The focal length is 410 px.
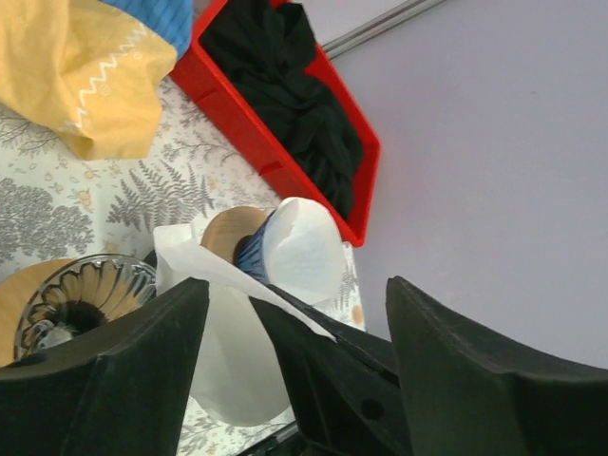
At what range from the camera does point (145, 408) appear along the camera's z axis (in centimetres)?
8.9

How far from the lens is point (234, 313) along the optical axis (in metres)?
0.201

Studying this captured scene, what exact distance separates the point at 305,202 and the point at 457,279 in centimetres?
55.7

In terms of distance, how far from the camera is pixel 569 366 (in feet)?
0.241

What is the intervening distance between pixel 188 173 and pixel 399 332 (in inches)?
18.25

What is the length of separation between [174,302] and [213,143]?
19.93 inches

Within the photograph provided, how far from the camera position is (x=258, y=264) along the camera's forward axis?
1.114 ft

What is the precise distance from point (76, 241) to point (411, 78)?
721mm

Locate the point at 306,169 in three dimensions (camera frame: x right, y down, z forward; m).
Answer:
(0.004, -0.094, 0.664)

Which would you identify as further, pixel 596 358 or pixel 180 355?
pixel 596 358

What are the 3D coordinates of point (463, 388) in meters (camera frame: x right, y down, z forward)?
(0.031, 0.031, 0.079)

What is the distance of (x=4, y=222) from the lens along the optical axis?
0.359m

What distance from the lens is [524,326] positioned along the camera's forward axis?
0.736m

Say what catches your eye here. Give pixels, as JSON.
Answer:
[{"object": "white paper coffee filter", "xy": [227, 351]}]

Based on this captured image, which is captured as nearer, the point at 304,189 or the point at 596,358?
the point at 304,189

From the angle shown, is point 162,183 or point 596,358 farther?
point 596,358

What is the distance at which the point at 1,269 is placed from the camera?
0.350m

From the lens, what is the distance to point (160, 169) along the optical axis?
19.95 inches
